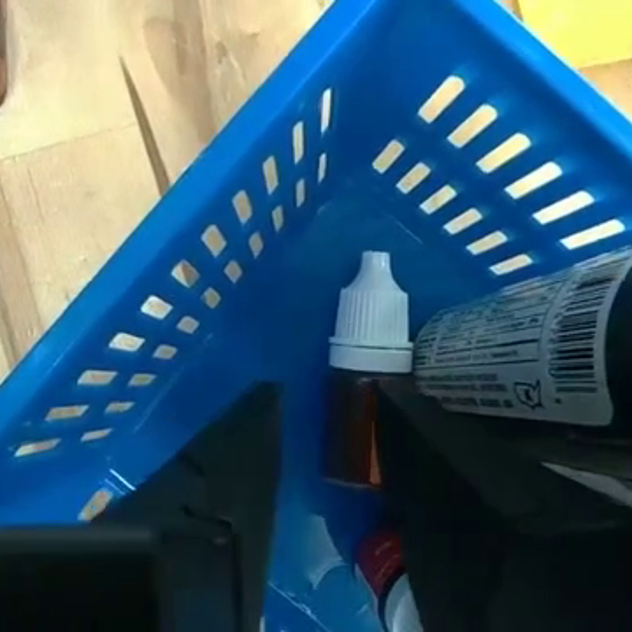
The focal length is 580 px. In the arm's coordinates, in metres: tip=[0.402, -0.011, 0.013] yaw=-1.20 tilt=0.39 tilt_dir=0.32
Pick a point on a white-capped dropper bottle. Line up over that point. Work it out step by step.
White-capped dropper bottle: pixel (362, 359)
Going straight down, the gripper lands at: (335, 407)
Offset right in the picture ≈ 0.005 m
Offset up in the picture ≈ 0.011 m
Picture right, in the arm's axes = (cos(yaw), sin(yaw)) = (cos(-1.20), sin(-1.20)) = (0.362, -0.932)
Picture up, in the arm's axes = (-sin(yaw), cos(yaw)) = (0.932, 0.362)
Move = offset right × picture right + offset up × picture up = 0.005 × (0.362, -0.932) + 0.011 × (0.932, 0.362) = (0.012, -0.001) m
New position = tip + move = (0.402, -0.011) + (0.012, -0.001) = (0.414, -0.012) m
Length of the move = √(0.012² + (-0.001)²) = 0.012 m
Lined up already (within 0.02 m)? 0.012 < 0.02, so yes
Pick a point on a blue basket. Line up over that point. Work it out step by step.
Blue basket: pixel (202, 334)
Going straight down, the gripper lands at: (335, 407)
Offset right in the picture ≈ -0.027 m
Offset up in the picture ≈ 0.015 m
Picture right, in the arm's axes = (cos(yaw), sin(yaw)) = (cos(-1.20), sin(-1.20)) = (0.362, -0.932)
Picture up, in the arm's axes = (-sin(yaw), cos(yaw)) = (0.932, 0.362)
Move = offset right × picture right + offset up × picture up = -0.027 × (0.362, -0.932) + 0.015 × (0.932, 0.362) = (0.004, 0.031) m
New position = tip + move = (0.402, -0.011) + (0.004, 0.031) = (0.406, 0.020) m
Length of the move = √(0.004² + 0.031²) = 0.031 m
Lined up already (within 0.02 m)? 0.031 ≥ 0.02, so no
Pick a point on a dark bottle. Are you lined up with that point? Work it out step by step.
Dark bottle: pixel (604, 353)
Going straight down, the gripper lands at: (335, 407)
Offset right in the picture ≈ 0.024 m
Offset up in the picture ≈ 0.013 m
Picture right, in the arm's axes = (cos(yaw), sin(yaw)) = (cos(-1.20), sin(-1.20)) = (0.362, -0.932)
Picture up, in the arm's axes = (-sin(yaw), cos(yaw)) = (0.932, 0.362)
Move = offset right × picture right + offset up × picture up = 0.024 × (0.362, -0.932) + 0.013 × (0.932, 0.362) = (0.021, -0.018) m
New position = tip + move = (0.402, -0.011) + (0.021, -0.018) = (0.423, -0.029) m
Length of the move = √(0.021² + (-0.018)²) = 0.028 m
Lined up (within 0.02 m)? 0.028 ≥ 0.02, so no
